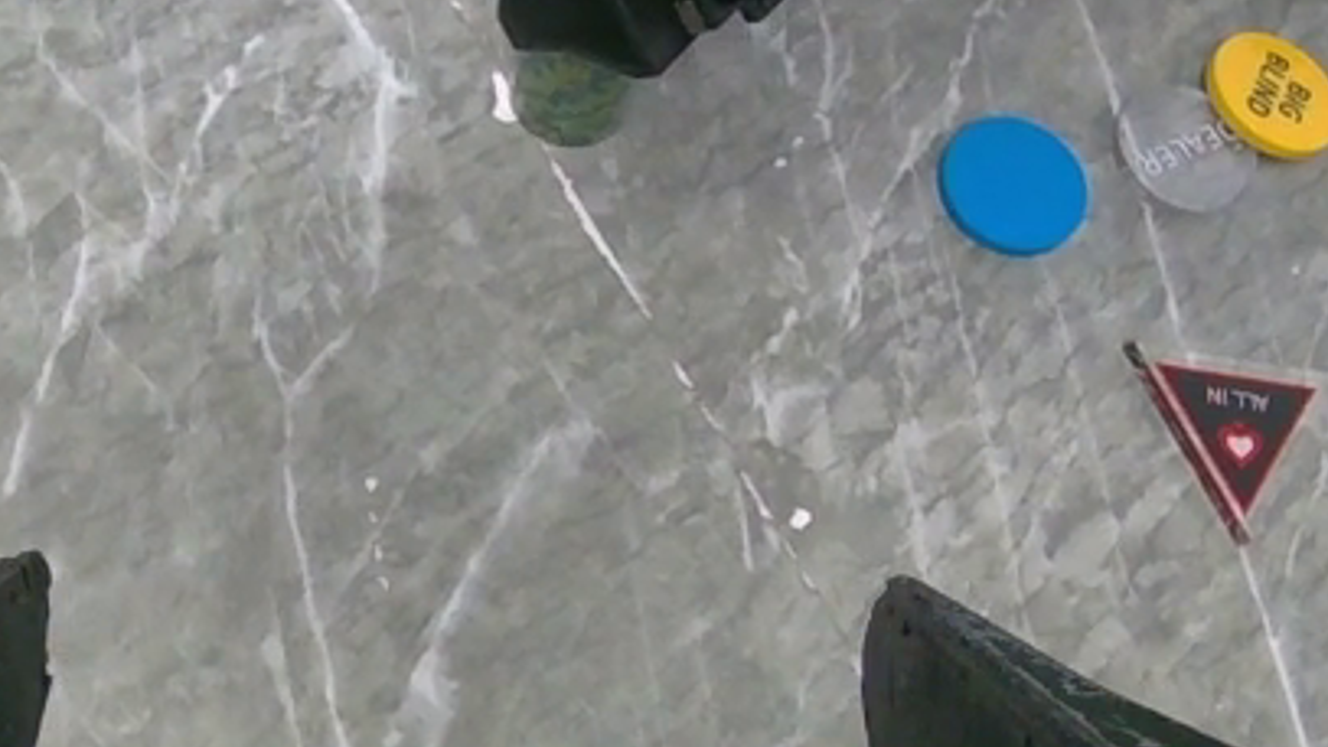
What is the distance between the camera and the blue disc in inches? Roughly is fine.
18

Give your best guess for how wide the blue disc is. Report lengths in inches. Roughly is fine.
2

